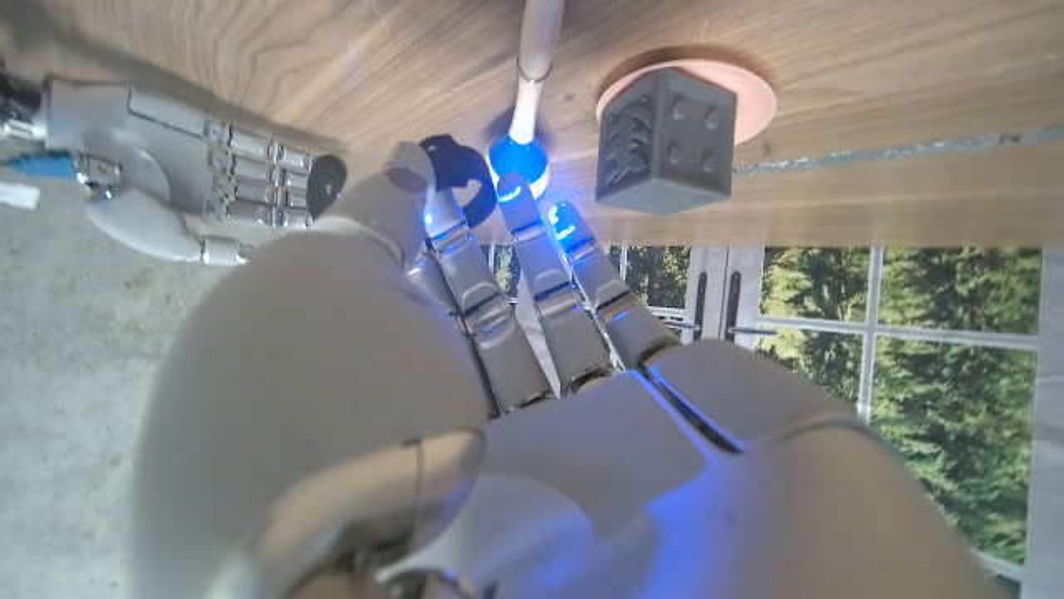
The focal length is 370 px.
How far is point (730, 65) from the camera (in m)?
0.184
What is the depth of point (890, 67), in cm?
17.4
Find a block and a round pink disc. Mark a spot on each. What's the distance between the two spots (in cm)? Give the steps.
Block: pixel (667, 130), depth ≈ 19.0 cm
Round pink disc: pixel (755, 108), depth ≈ 20.6 cm
Difference in the image plane ≈ 5.8 cm
Depth difference = 20.6 - 19.0 = 1.6 cm
Distance = √(difference in the image plane² + depth difference²) = √(5.8² + 1.6²) = 6.0 cm
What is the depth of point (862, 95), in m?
0.195
